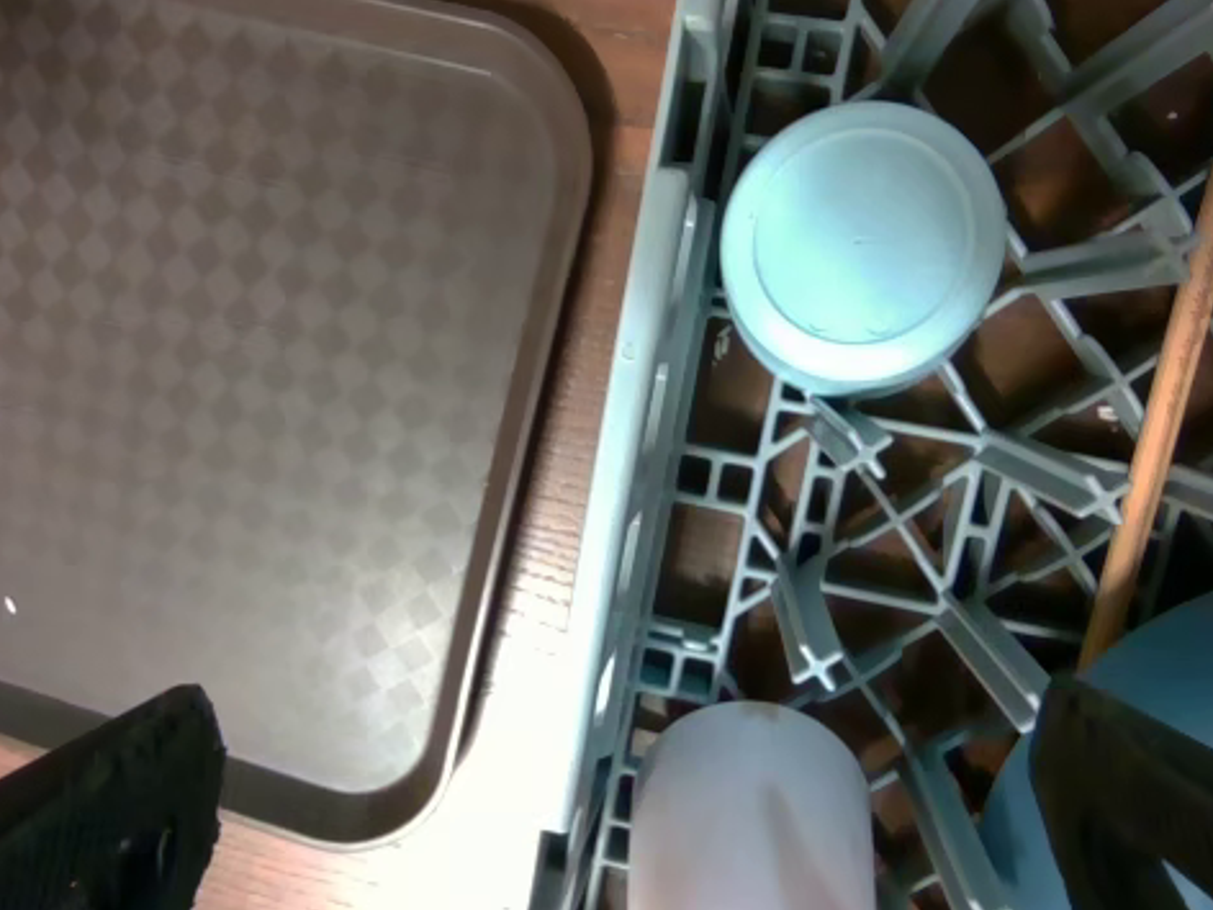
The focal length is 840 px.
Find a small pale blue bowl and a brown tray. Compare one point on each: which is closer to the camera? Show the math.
Small pale blue bowl: at (867, 219), depth ≈ 16.8 cm
Brown tray: at (188, 217), depth ≈ 29.8 cm
Compare the depths: 16.8 < 29.8
Answer: small pale blue bowl
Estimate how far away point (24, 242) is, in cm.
30.8
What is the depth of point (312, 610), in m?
0.311
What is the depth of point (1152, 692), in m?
0.206
